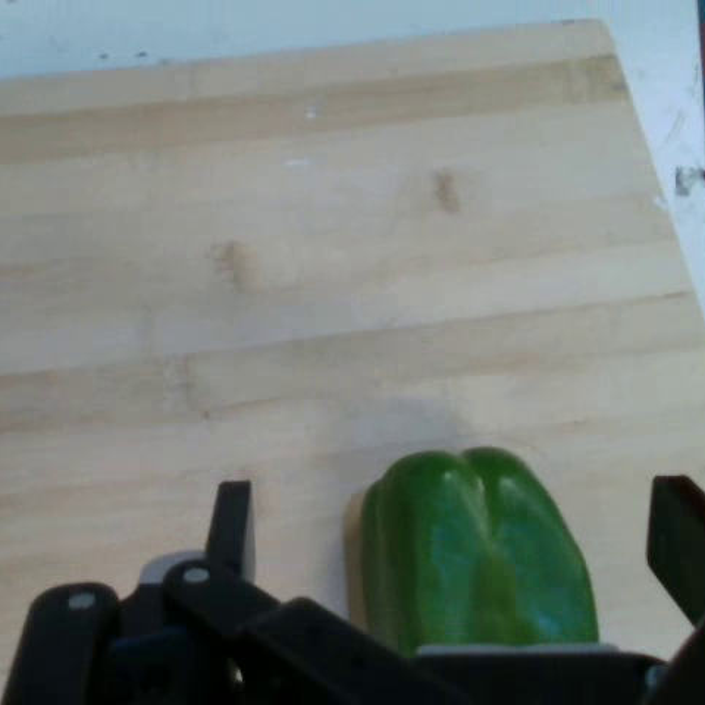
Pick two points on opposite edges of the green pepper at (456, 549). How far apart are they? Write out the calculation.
True span ~ 7.5 cm
Endpoints: (360, 556), (577, 542)
Span in the image = sqrt((577 - 360)**2 + (556 - 542)**2) = 217 px
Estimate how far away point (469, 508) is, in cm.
28.1
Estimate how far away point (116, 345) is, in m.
0.356
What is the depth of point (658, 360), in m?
0.361
